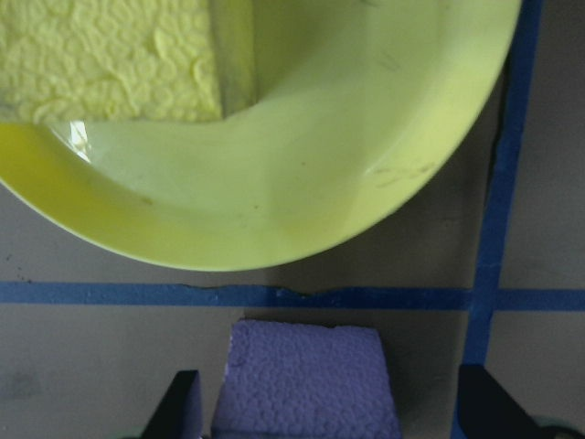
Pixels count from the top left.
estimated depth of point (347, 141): 14.7 centimeters.
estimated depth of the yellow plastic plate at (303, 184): 15.1 centimeters.
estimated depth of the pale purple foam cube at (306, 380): 14.3 centimeters.
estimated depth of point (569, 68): 14.2 centimeters.
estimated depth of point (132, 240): 14.7 centimeters.
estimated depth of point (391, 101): 14.3 centimeters.
